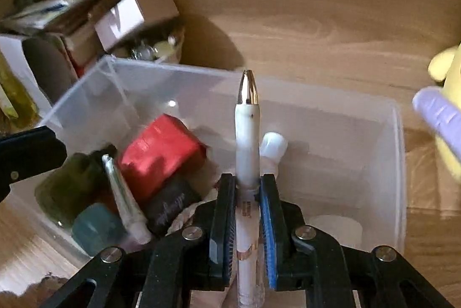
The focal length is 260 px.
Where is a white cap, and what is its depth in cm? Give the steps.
Position in the image: (273, 145)
Edge pixels: (268, 158), (279, 133)
Apparent span = √((279 - 268)² + (158 - 133)²) = 27 px
True span ≈ 2.3 cm
Distance from the camera = focal length × true span / apparent span = 260 × 2.3 / 27 = 22.1 cm
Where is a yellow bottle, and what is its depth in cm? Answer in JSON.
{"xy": [25, 115], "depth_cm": 28.3}
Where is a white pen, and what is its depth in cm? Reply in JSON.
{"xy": [247, 110], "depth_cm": 11.5}
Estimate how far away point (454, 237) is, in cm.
14.5
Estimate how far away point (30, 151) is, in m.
0.120
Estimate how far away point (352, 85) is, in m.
0.295
